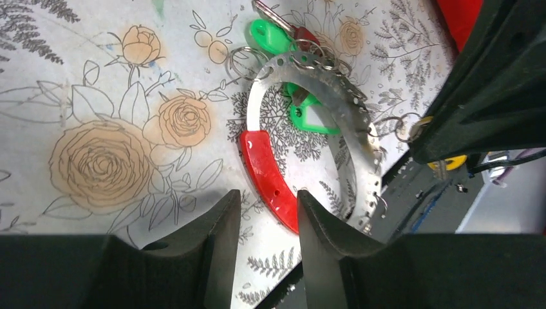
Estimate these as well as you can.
Question: What lateral offset do the fingertips have to make up to be aligned with the cloth at pixel (123, 93)? Tell me briefly.
Answer: Around 6.6 centimetres left.

Question: So how far away from us is the cloth at pixel (123, 93) in this picture? Tell me briefly.
Answer: Roughly 12.5 centimetres.

Question: distance camera the silver key at pixel (272, 16)
Tell me briefly.
Answer: I'd estimate 16.9 centimetres.

